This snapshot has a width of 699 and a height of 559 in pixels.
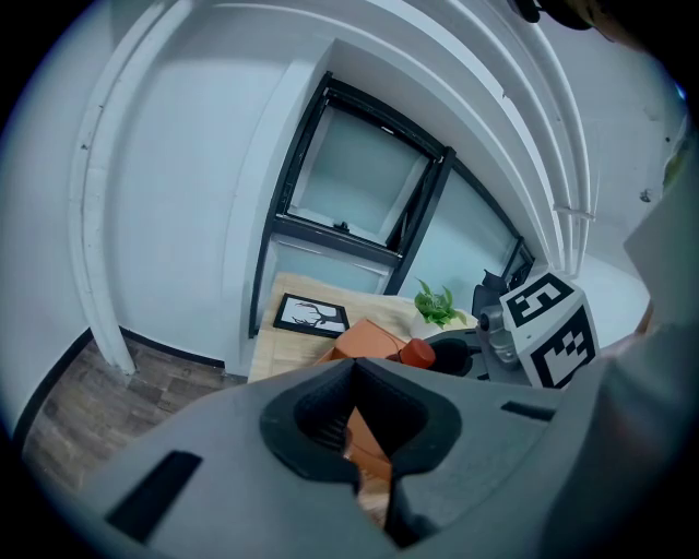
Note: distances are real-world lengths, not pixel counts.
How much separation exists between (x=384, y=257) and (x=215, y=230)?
0.95 m

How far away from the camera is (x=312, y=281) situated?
2.255 feet

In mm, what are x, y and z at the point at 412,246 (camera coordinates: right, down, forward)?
(426, -226, 1088)

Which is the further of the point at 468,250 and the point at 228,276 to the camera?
the point at 468,250

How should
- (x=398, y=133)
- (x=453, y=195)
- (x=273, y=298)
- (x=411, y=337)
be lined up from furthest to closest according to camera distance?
(x=453, y=195) → (x=398, y=133) → (x=411, y=337) → (x=273, y=298)

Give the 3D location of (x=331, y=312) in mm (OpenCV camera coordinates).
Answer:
(-59, 105, 499)

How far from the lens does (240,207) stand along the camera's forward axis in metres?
0.51

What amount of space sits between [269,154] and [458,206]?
1.38m

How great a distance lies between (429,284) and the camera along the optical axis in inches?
55.80

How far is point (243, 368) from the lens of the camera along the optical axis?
0.85 m

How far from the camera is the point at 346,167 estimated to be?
0.94m

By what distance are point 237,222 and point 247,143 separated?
0.29 metres

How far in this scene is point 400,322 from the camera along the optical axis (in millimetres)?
615

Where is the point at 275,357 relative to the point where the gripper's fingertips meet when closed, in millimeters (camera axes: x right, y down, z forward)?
(-154, 101, 179)

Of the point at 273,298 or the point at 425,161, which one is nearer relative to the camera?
the point at 273,298

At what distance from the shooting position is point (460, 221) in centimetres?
122.4

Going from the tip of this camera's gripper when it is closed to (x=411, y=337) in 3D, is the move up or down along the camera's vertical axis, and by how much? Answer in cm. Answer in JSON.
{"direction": "down", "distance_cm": 15.5}

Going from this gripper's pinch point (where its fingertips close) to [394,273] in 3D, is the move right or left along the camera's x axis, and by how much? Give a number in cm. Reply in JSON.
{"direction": "right", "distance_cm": 31.7}

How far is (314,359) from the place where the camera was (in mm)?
320

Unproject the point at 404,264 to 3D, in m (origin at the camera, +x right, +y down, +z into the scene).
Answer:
(0.384, -0.100, 1.134)

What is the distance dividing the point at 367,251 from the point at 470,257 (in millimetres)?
1154

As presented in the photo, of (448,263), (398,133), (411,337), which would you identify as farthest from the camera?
(448,263)

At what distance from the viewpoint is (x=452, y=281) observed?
1.49m

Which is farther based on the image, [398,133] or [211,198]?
[398,133]

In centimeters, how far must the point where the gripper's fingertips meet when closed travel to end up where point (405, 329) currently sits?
53.3

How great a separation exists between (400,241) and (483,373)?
3.679ft

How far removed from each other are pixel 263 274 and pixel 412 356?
1034mm
